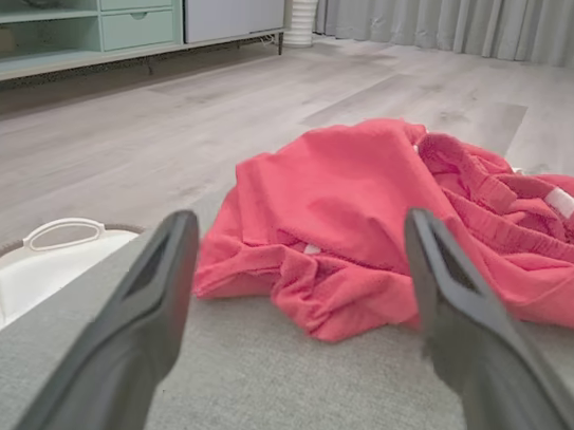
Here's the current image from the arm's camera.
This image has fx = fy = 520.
the surface at (563, 129) camera distance:
2.01 meters
measured depth of the surface at (172, 315):
0.08 meters
the surface at (162, 34) camera depth:
2.19 meters
distance camera to the surface at (419, 12):
3.62 meters
